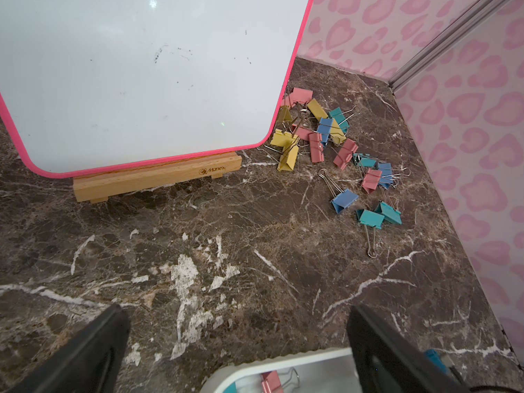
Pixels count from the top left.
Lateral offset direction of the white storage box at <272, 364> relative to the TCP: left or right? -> right
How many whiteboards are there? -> There is one whiteboard.
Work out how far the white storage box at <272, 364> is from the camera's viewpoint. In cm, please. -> 22.4
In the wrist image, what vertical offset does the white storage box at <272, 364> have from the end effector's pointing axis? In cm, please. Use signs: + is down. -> +15.8
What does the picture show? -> A gripper's view of a dark marble-patterned surface with colorful binder clips scattered beside a pink-edged white board on a wooden base, a white container at the bottom, and a pink heart-patterned backdrop.
